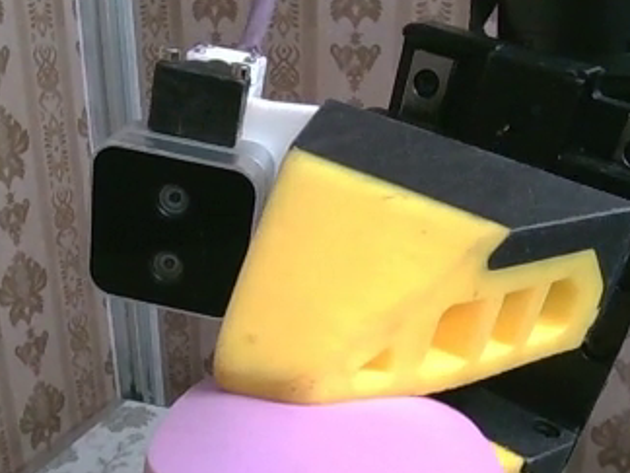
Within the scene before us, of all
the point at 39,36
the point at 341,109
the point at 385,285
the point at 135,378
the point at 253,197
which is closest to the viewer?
the point at 385,285

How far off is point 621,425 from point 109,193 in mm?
651

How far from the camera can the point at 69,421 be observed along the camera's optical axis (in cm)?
79.4

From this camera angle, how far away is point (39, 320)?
74.4 centimetres

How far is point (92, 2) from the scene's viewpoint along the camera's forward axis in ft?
2.517

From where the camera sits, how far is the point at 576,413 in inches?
6.03

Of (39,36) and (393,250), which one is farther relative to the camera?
(39,36)

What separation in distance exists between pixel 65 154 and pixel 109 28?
0.133 meters

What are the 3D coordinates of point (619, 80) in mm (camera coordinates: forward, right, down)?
(206, 80, -41)

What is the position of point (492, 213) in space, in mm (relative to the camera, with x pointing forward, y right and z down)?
(102, 24, -3)

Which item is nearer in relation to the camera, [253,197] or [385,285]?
[385,285]

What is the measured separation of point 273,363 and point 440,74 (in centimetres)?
9.0

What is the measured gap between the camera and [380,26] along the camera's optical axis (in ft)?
2.288

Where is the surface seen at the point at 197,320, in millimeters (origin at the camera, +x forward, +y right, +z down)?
(854, -134, 96)

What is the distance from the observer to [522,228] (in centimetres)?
10.0

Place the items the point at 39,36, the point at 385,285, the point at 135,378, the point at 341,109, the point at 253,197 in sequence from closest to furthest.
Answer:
the point at 385,285 < the point at 341,109 < the point at 253,197 < the point at 39,36 < the point at 135,378

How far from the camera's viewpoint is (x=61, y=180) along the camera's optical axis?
0.759m

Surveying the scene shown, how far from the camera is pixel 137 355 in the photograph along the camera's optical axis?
864 mm

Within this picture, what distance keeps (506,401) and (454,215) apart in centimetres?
7.4

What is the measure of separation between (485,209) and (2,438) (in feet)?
2.322

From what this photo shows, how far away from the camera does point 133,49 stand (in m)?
0.785

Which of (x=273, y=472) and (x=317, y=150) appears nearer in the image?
(x=273, y=472)

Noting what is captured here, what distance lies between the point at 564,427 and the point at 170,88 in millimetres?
119
